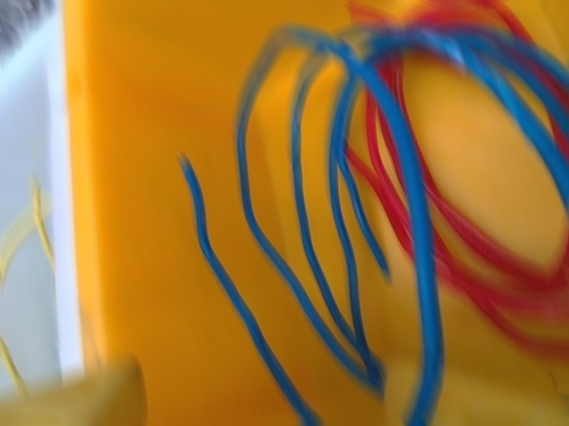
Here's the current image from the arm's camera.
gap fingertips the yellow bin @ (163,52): 102 mm
